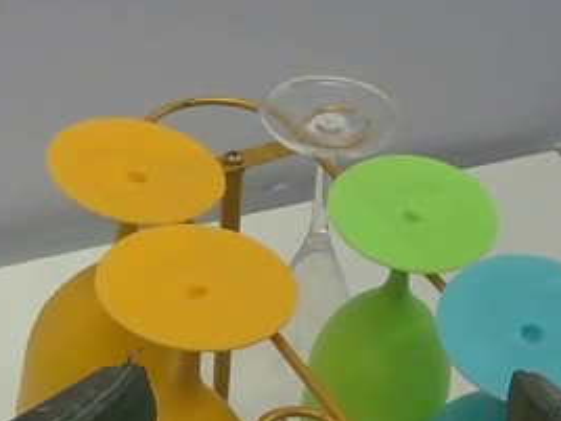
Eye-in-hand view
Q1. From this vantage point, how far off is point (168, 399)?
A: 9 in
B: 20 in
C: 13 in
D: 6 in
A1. C

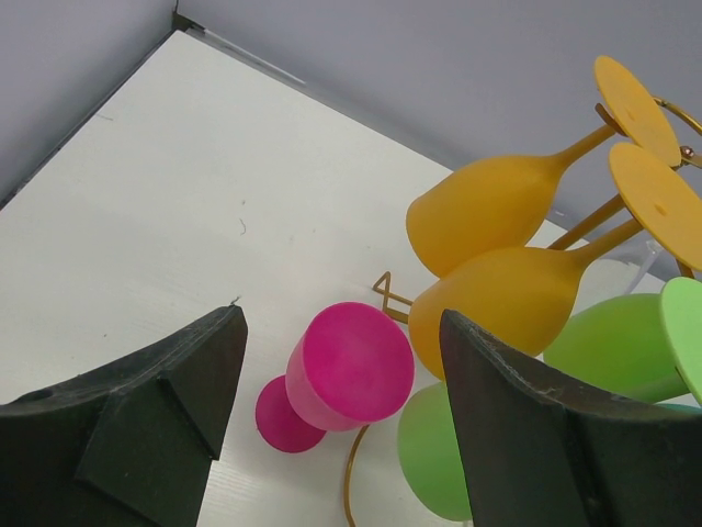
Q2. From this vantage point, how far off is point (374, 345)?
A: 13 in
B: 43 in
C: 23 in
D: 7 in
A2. A

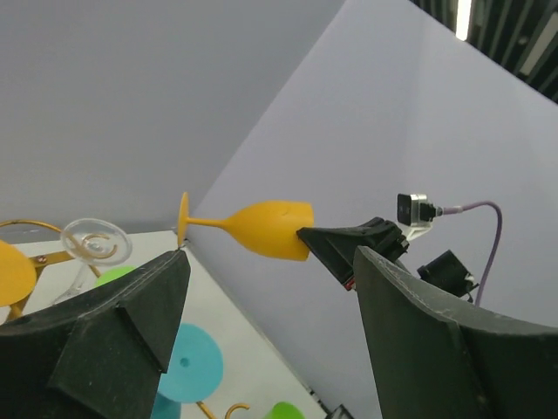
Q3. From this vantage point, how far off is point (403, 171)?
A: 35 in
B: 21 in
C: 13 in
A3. A

